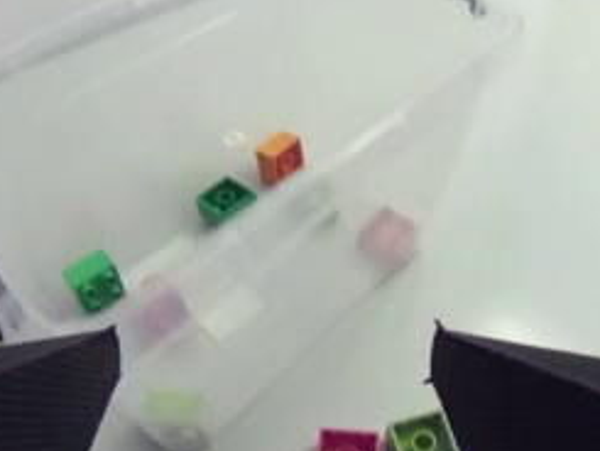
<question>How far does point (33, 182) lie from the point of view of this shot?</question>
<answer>11.4 inches</answer>
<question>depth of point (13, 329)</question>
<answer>5.8 inches</answer>
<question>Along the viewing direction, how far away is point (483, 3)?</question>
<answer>11.1 inches</answer>
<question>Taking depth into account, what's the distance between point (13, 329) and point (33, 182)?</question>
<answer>6.5 inches</answer>
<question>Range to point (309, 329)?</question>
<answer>12.3 inches</answer>
